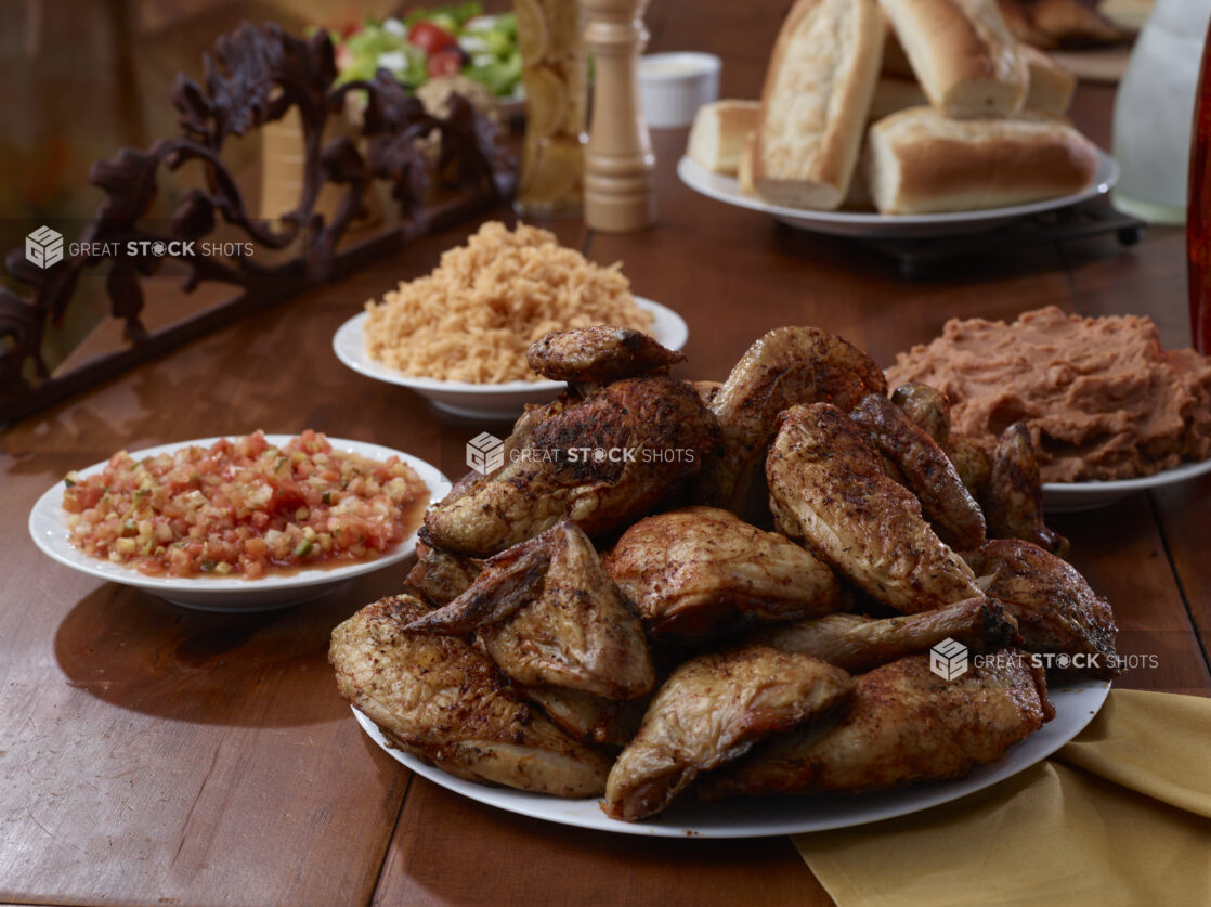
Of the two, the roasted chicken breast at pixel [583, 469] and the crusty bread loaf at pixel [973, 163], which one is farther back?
Probably the crusty bread loaf.
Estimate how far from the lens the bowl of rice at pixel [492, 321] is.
I'd estimate 1.223 m.
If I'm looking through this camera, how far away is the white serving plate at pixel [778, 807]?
0.791 m.
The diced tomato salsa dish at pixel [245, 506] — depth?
It's about 0.987 m away.
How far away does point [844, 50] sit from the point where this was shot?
I'd estimate 1.507 m.
